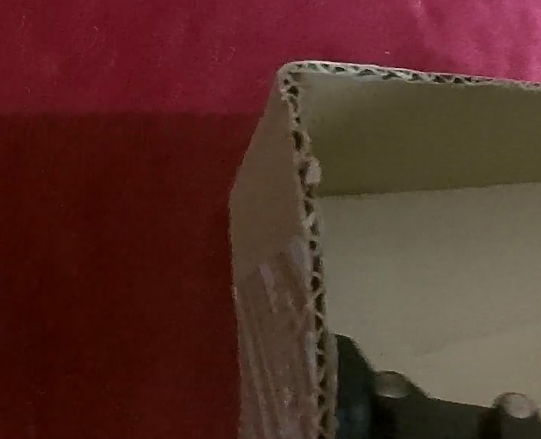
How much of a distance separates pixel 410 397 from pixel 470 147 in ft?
0.280

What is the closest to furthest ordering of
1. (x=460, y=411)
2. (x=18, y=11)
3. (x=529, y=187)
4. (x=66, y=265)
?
(x=460, y=411)
(x=66, y=265)
(x=18, y=11)
(x=529, y=187)

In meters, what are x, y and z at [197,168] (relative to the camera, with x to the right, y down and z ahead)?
(-0.023, -0.016, 0.150)

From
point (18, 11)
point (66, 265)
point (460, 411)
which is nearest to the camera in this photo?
point (460, 411)

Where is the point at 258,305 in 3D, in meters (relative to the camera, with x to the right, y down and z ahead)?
(-0.002, 0.020, 0.110)

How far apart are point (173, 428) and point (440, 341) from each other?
91 millimetres

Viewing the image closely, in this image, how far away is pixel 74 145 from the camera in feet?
0.464

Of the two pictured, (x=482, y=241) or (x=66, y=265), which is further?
(x=482, y=241)

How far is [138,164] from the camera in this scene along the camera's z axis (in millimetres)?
145

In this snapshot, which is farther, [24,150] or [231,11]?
[231,11]

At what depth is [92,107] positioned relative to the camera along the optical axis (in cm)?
14.7

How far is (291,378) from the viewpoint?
8.3 cm

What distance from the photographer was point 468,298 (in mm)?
160

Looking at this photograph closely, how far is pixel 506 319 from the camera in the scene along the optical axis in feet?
0.530

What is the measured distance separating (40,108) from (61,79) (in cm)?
1.4

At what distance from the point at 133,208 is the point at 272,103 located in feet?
0.215

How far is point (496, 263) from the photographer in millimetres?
167

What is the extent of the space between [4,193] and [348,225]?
0.112 metres

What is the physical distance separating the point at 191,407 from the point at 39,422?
4.4 cm

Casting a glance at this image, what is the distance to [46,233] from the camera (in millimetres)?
131

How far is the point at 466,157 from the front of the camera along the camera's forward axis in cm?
14.4

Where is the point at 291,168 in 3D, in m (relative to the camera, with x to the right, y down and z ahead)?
(0.004, -0.009, 0.085)

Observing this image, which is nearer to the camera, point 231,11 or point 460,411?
point 460,411
